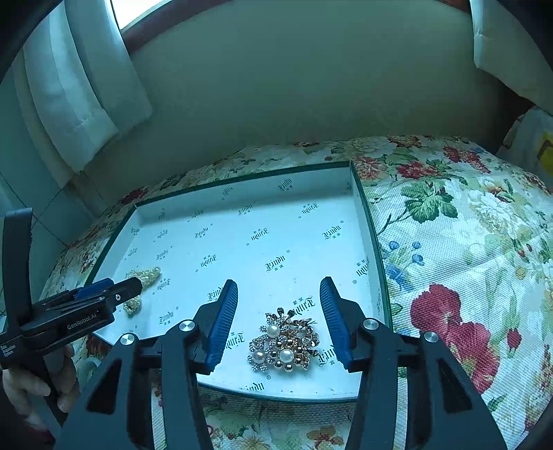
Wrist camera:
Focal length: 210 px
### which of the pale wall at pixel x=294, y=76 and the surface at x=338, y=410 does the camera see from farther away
the pale wall at pixel x=294, y=76

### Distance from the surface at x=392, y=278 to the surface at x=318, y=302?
about 6.2 centimeters

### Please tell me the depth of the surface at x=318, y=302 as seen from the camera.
about 15.1 centimeters

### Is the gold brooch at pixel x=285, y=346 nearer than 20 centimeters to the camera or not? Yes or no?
yes

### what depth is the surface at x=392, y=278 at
about 14.8 centimeters

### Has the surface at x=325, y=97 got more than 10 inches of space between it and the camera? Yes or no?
yes

